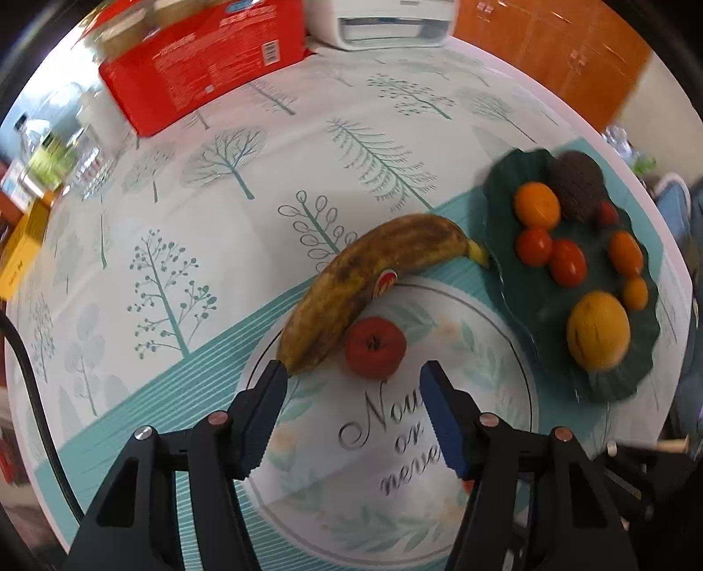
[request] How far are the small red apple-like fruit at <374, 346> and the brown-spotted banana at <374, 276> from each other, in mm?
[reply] 37 millimeters
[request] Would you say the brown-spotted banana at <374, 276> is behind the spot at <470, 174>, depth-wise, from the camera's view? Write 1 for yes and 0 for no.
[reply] 0
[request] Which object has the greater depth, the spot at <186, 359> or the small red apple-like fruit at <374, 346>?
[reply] The spot at <186, 359>
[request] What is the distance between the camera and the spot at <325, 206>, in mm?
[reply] 196 millimeters
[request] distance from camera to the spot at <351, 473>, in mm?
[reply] 137 millimeters
